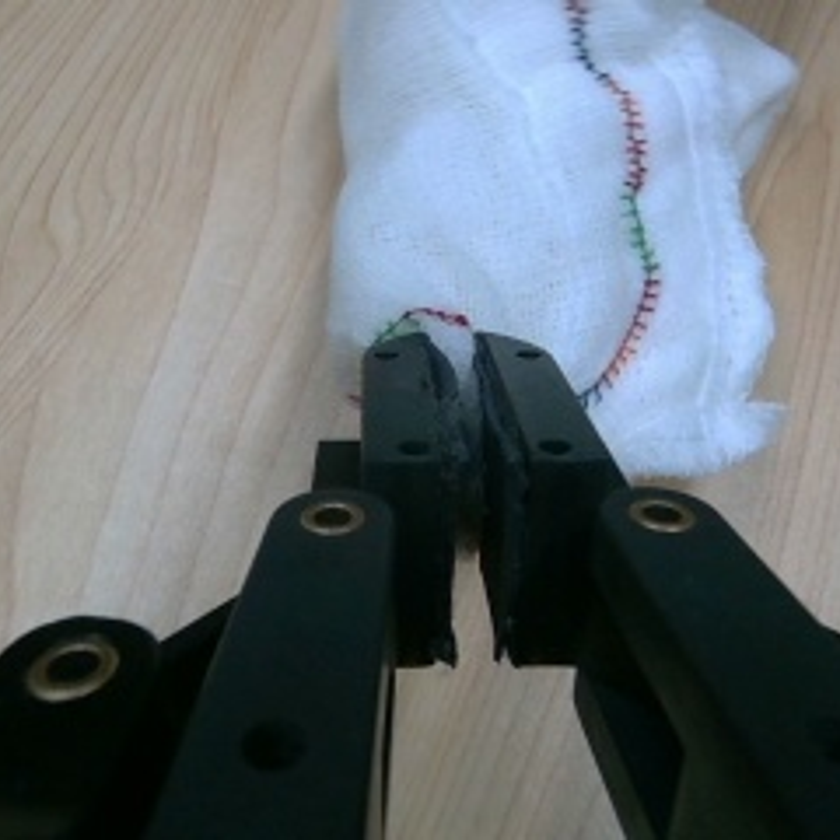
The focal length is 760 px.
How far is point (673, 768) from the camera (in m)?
0.066
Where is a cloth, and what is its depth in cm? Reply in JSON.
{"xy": [554, 120], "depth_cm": 11.7}
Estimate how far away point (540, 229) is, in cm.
10.9
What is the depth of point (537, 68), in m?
0.122
